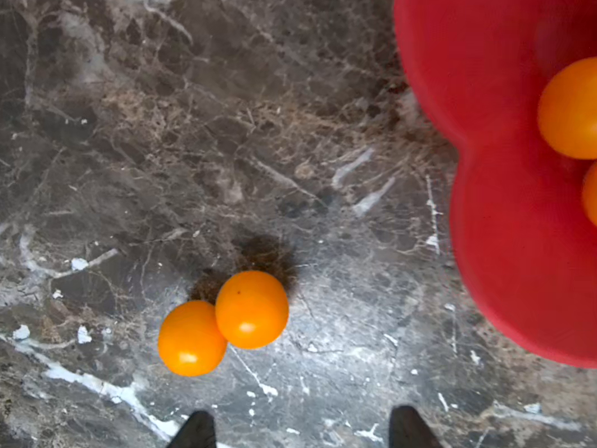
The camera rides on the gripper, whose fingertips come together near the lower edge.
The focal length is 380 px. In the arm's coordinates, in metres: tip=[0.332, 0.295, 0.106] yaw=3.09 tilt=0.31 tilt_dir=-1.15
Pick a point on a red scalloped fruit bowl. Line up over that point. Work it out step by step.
Red scalloped fruit bowl: at (495, 26)
Going straight down, the gripper lands at: (332, 287)
Gap right in the picture ≈ 0.057 m
Gap up in the picture ≈ 0.104 m
Picture right, in the arm's axes = (cos(yaw), sin(yaw)) = (cos(3.09), sin(3.09)) = (-0.999, 0.052)
Picture up, in the arm's axes = (-sin(yaw), cos(yaw)) = (-0.052, -0.999)
Move = gap right × picture right + gap up × picture up = 0.057 × (-0.999, 0.052) + 0.104 × (-0.052, -0.999) = (-0.062, -0.101) m
New position = tip + move = (0.332, 0.295) + (-0.062, -0.101) = (0.270, 0.194) m
Length of the move = √((-0.062)² + (-0.101)²) = 0.119 m
Lined up before moving (within 0.02 m)? 0.119 ≥ 0.02, so no
